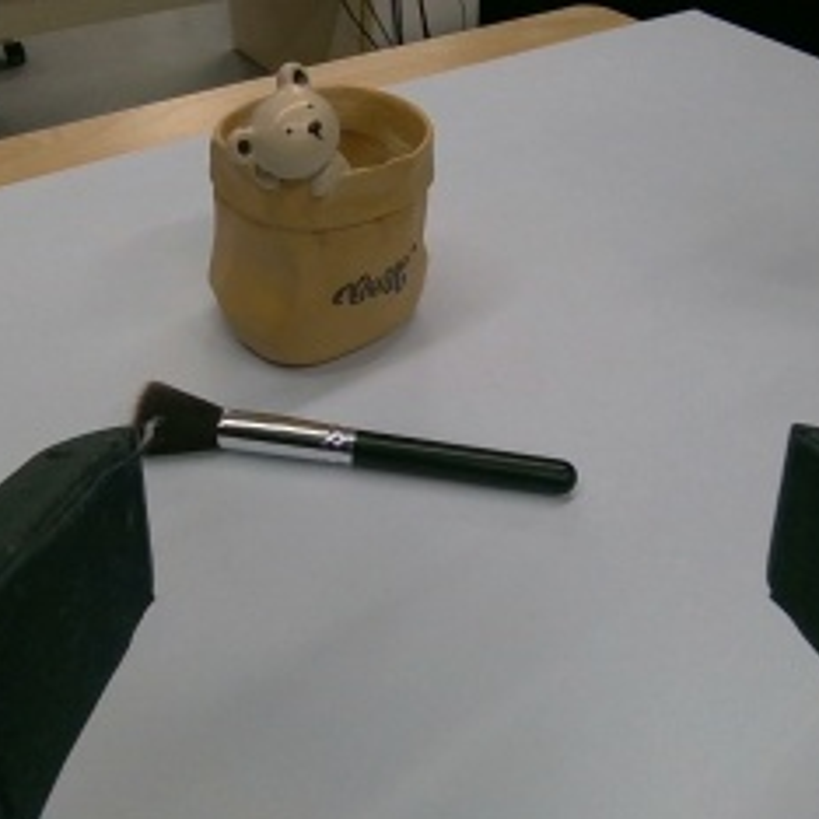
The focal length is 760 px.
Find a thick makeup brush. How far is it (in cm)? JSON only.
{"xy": [183, 425], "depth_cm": 25.2}
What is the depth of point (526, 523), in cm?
24.5
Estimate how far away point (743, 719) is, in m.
0.20
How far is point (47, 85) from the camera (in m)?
1.86
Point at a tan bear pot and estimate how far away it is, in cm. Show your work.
Position in the image: (316, 253)
Edge pixels: (215, 225), (421, 225)
Apparent size = 421 - 215 = 206 px
True size ≈ 7.4 cm
Distance from the camera = focal length × true size / apparent size = 760 × 7.4 / 206 = 27.3 cm
